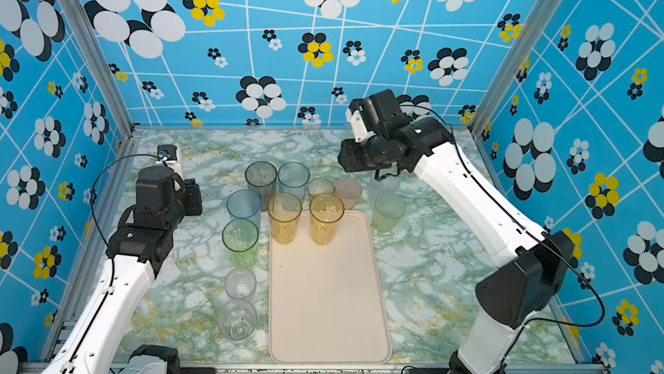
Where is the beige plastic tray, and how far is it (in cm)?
(325, 302), 85.7 cm
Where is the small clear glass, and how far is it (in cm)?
(240, 282), 89.0 cm
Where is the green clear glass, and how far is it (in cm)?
(240, 242), 83.6 cm
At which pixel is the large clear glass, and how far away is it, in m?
(237, 318), 0.838 m
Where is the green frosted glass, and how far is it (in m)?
(385, 221), 0.977 m
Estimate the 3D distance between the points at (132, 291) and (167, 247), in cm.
9.7
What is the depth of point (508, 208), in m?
0.488
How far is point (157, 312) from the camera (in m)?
0.854
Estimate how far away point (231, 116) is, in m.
1.250
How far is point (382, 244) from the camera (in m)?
0.960
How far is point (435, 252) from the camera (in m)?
0.944
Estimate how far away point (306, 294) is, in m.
0.879
